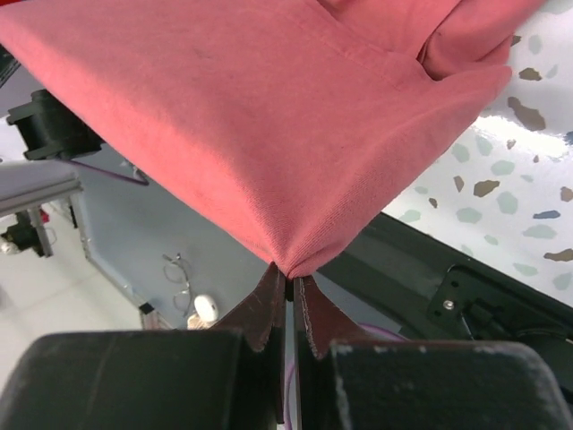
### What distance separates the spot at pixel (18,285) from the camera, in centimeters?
260.3 cm.

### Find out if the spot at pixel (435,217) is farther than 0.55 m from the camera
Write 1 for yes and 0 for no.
0

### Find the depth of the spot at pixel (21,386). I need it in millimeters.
It's about 30 mm away.

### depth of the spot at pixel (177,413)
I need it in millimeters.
It's about 29 mm away.

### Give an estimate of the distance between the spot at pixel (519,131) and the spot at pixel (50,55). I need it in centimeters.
My estimate is 30.7 cm.

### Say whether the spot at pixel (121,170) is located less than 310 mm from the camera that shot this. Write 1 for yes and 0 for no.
0

